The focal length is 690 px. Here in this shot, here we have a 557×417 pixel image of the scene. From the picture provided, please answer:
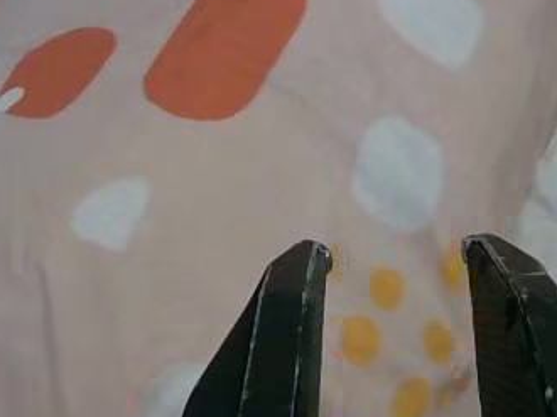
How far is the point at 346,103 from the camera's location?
0.820 ft

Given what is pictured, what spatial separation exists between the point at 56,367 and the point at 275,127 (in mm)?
105

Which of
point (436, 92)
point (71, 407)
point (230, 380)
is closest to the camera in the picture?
point (230, 380)

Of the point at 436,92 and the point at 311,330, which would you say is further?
the point at 436,92

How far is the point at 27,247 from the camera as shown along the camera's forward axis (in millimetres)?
236

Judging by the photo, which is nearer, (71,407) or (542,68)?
(71,407)

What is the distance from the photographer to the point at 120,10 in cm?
29.4

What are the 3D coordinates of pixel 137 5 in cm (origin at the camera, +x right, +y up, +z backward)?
(-5.8, 8.4, -29.2)

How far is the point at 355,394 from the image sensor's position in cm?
21.2

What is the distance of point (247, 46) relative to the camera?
263 millimetres

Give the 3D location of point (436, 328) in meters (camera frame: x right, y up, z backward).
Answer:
(0.053, -0.040, -0.229)

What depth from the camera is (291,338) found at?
8.3 centimetres

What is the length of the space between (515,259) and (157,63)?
19.9cm

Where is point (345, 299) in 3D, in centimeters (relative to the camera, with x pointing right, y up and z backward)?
(2.2, -2.9, -22.2)

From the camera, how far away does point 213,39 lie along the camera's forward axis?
0.267 metres

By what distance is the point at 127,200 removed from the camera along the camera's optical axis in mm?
237

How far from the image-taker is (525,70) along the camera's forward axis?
0.908 ft

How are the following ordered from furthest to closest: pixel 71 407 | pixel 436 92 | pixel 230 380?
pixel 436 92
pixel 71 407
pixel 230 380

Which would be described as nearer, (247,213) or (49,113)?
(247,213)

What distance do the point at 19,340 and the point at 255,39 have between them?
13.3 centimetres

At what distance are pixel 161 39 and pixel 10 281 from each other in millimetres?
106

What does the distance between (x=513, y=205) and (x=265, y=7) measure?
0.125 metres

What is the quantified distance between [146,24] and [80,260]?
10.6cm
